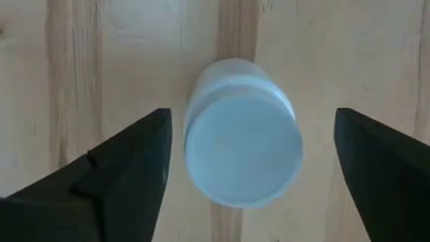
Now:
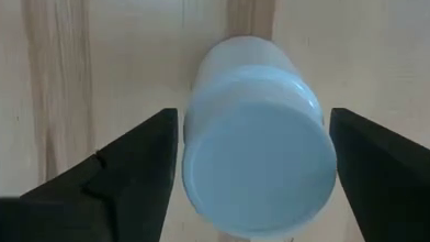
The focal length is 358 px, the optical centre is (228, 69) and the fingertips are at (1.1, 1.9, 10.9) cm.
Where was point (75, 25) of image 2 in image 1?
[89, 49]
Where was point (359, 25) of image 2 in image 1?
[325, 48]
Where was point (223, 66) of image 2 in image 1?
[214, 77]
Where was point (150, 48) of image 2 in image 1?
[153, 69]
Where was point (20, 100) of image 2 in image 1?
[38, 113]
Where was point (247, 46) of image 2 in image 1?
[234, 64]
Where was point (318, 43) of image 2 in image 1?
[293, 63]
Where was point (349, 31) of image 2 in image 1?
[318, 53]
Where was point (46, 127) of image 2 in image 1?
[60, 137]
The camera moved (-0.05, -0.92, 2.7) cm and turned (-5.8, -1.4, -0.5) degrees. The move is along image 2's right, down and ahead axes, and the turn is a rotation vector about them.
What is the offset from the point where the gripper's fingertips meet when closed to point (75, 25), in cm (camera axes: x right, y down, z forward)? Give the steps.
Match in image 1: (89, 49)
Lens distortion: small
Corrected for the turn = (89, 49) rotated by (5.8, 1.4, 0.5) degrees = (98, 11)
Shift in x = 98 − 75 = 23 px
Pixels from centre = 98 − 228 = -130 px
Depth = (focal length × move right − pixels from centre × move ahead) / shift = (358 × (-0.05) − (-130) × 2.7) / 23 = (-17.9 − (-351)) / 23 = 333.1 / 23 = 14.5 cm
Right of the camera = (x − centre x) × depth / focal length = (75 − 228) × 14.5 / 358 = -6.2 cm
Down from the camera = (y − centre y) × depth / focal length = (25 − 69) × 14.5 / 358 = -1.8 cm
From the fingertips = (right, down, depth) − fingertips = (-6.2, -1.8, 14.5) − (1.1, 1.9, 10.9) = (-7.3, -3.7, 3.6) cm
Between the fingers? no
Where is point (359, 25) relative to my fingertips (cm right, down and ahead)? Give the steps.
Match in image 1: (325, 48)
Lens distortion: small
Corrected for the turn = (325, 48) rotated by (5.8, 1.4, 0.5) degrees = (336, 12)
Shift in x = 336 − 359 = -23 px
Pixels from centre = 336 − 228 = 108 px
Depth = (focal length × move right − pixels from centre × move ahead) / shift = (358 × (-0.05) − 108 × 2.7) / (-23) = (-17.9 − 291.6) / (-23) = -309.5 / (-23) = 13.5 cm
Right of the camera = (x − centre x) × depth / focal length = (359 − 228) × 13.5 / 358 = 4.9 cm
Down from the camera = (y − centre y) × depth / focal length = (25 − 69) × 13.5 / 358 = -1.7 cm
From the fingertips = (right, down, depth) − fingertips = (4.9, -1.7, 13.5) − (1.1, 1.9, 10.9) = (3.8, -3.6, 2.6) cm
Between the fingers? no
